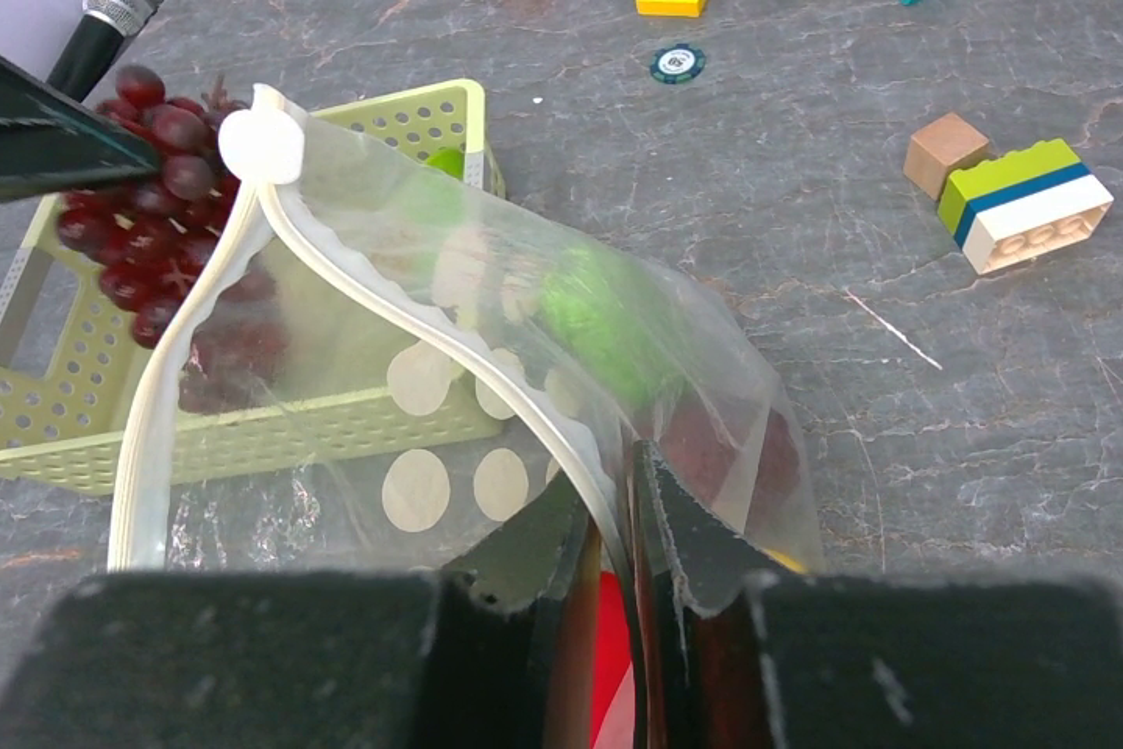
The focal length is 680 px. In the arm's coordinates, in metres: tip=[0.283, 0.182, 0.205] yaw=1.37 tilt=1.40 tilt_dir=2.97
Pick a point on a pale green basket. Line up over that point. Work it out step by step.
Pale green basket: pixel (46, 420)
Spot straight below the gripper: (616, 452)
Error right in the image ~ -0.365 m
Error up in the image ~ 0.107 m
Image right, in the arm's axes = (cos(yaw), sin(yaw)) = (cos(1.37), sin(1.37)) = (0.199, 0.980)
Image up, in the arm's axes = (-sin(yaw), cos(yaw)) = (-0.980, 0.199)
Move = error right * image right + error up * image up = -0.365 * (0.199, 0.980) + 0.107 * (-0.980, 0.199) = (-0.177, -0.336) m
Goal = tip + move = (0.283, 0.182) + (-0.177, -0.336) = (0.106, -0.154) m
Length of the move = sqrt((-0.177)**2 + (-0.336)**2) = 0.380 m
Lined up before moving (within 0.02 m)? 0.380 >= 0.02, so no
